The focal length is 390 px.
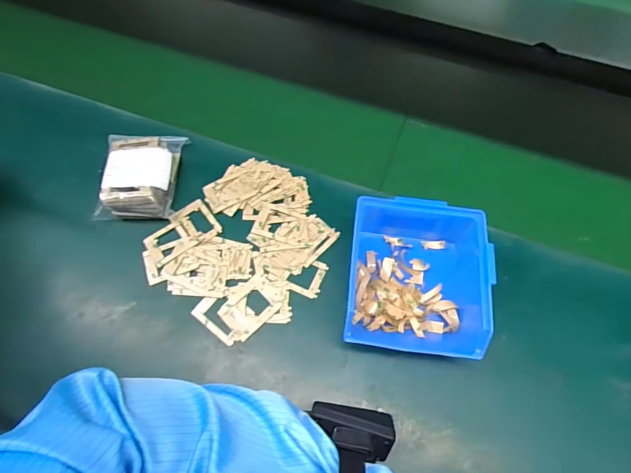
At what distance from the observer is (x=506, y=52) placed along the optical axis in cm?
59.7

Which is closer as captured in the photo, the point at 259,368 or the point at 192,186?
the point at 259,368

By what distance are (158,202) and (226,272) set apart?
0.10 meters

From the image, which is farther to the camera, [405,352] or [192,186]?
[192,186]

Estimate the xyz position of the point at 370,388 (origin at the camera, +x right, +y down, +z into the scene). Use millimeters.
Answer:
(50, 140, 359)

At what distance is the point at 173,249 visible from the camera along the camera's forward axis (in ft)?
1.34

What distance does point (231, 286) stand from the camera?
1.296 ft

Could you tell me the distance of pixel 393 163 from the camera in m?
0.48

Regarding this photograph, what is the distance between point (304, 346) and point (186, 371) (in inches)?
4.48

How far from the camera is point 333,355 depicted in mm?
370

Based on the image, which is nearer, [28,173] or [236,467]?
[236,467]

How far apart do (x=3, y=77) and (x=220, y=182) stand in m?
0.31

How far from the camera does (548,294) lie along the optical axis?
39.7 centimetres

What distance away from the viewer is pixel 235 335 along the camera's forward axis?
1.230 ft

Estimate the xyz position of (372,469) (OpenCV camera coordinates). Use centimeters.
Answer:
(4.2, 17.2, 28.7)

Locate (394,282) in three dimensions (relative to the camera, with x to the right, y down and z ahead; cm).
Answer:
(7.9, 4.6, 39.1)

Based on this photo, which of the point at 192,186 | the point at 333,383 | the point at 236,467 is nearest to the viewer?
the point at 236,467

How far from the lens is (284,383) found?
35.8 cm

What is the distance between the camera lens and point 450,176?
0.45m

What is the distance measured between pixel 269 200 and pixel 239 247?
0.06 m

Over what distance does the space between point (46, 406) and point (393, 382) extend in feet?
0.89

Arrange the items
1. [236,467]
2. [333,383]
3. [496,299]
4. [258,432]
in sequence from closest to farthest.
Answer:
[236,467] → [258,432] → [333,383] → [496,299]

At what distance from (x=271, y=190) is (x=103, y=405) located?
26.1 centimetres
